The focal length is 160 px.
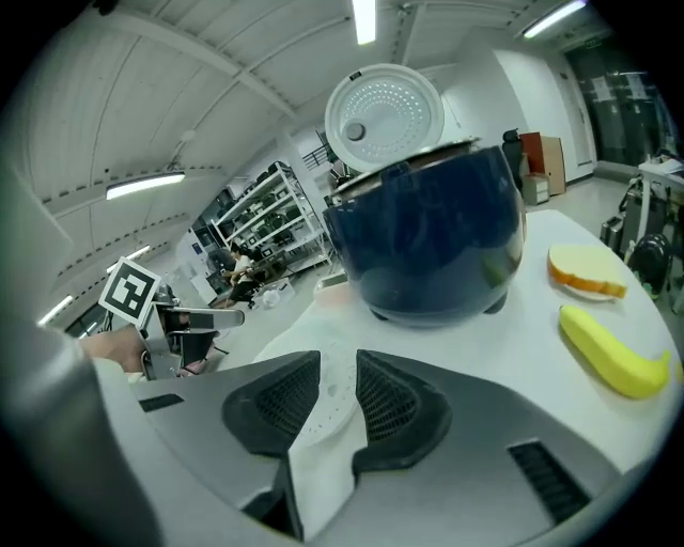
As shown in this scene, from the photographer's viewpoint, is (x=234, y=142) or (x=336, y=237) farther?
(x=234, y=142)

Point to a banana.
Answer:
[609,353]

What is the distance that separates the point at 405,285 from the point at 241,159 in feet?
13.24

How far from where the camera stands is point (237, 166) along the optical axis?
2.75 metres

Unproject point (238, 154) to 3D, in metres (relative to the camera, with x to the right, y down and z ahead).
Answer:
(-2.113, -2.441, 2.634)

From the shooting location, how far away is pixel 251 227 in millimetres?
3098

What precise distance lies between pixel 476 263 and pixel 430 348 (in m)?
0.13

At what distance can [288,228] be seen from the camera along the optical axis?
2941 mm

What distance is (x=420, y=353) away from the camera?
193 mm

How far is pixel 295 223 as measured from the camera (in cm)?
282.7

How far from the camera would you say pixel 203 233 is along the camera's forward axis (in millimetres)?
4683

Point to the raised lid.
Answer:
(384, 112)

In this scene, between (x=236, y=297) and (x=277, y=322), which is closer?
(x=277, y=322)

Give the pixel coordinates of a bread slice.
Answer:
(585, 268)

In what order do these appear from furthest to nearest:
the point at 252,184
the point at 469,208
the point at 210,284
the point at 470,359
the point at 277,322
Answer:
the point at 210,284
the point at 252,184
the point at 277,322
the point at 470,359
the point at 469,208

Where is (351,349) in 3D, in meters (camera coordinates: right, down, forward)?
(0.019, 0.132, 0.251)

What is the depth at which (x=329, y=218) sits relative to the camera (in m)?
0.20

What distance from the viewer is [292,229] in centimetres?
290.8

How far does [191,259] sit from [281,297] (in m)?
4.79

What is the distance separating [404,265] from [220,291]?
20.690 ft
